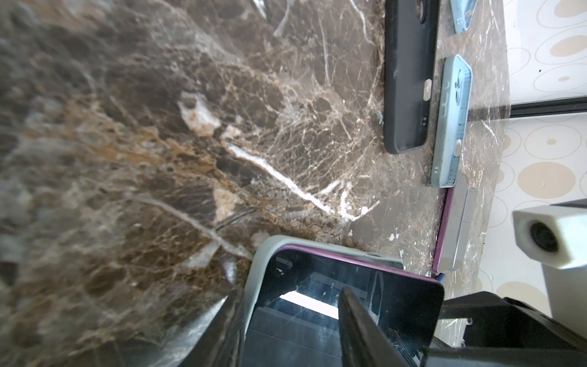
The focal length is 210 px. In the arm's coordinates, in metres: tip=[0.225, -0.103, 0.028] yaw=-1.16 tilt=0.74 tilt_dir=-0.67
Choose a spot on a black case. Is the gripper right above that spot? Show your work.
Black case: at (410, 33)
Going straight down, the gripper lands at: (273, 288)
Offset right in the picture ≈ 0.150 m
Offset up in the picture ≈ 0.158 m
Picture right, in the arm's axes = (cos(yaw), sin(yaw)) = (cos(-1.16), sin(-1.16)) = (0.399, -0.917)
Picture up, in the arm's axes = (-sin(yaw), cos(yaw)) = (0.917, 0.399)
Move = offset right × picture right + offset up × picture up = 0.150 × (0.399, -0.917) + 0.158 × (0.917, 0.399) = (0.205, -0.075) m
New position = tip + move = (0.225, -0.103) + (0.205, -0.075) = (0.430, -0.178) m
Distance to move = √(0.205² + (-0.075)²) = 0.218 m
Lined up (within 0.02 m)? 0.218 ≥ 0.02, so no
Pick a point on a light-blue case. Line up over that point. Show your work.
Light-blue case: at (453, 135)
Going straight down, the gripper lands at: (273, 288)
Offset right in the picture ≈ 0.306 m
Offset up in the picture ≈ 0.085 m
Picture right, in the arm's axes = (cos(yaw), sin(yaw)) = (cos(-1.16), sin(-1.16)) = (0.399, -0.917)
Picture up, in the arm's axes = (-sin(yaw), cos(yaw)) = (0.917, 0.399)
Move = offset right × picture right + offset up × picture up = 0.306 × (0.399, -0.917) + 0.085 × (0.917, 0.399) = (0.200, -0.247) m
New position = tip + move = (0.225, -0.103) + (0.200, -0.247) = (0.425, -0.350) m
Distance to move = √(0.200² + (-0.247)²) = 0.318 m
Lined up before the move (within 0.02 m)? 0.318 ≥ 0.02, so no
